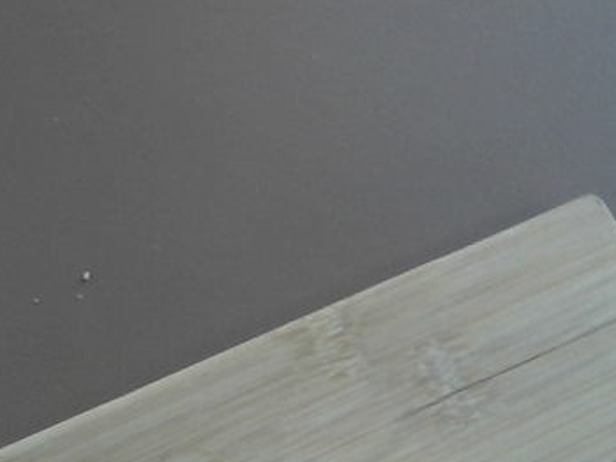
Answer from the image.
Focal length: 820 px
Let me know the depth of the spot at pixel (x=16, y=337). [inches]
8.7 inches
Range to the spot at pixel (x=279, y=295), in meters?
0.230 meters
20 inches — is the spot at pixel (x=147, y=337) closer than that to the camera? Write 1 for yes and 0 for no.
1
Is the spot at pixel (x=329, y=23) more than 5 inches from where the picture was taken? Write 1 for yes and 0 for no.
1
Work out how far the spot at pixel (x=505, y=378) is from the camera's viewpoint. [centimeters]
21.2 centimeters
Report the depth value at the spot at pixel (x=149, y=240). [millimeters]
234 millimeters
